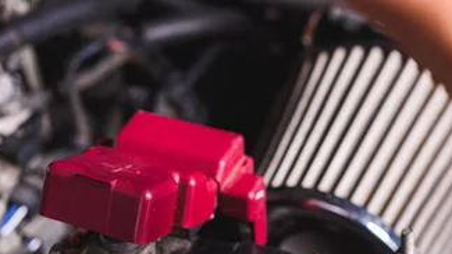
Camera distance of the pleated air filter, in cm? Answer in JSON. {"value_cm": 81.1}
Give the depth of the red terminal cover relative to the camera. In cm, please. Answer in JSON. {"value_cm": 68.6}
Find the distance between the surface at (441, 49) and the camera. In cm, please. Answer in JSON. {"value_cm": 54.1}
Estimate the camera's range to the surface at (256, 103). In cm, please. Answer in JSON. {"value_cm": 100.6}
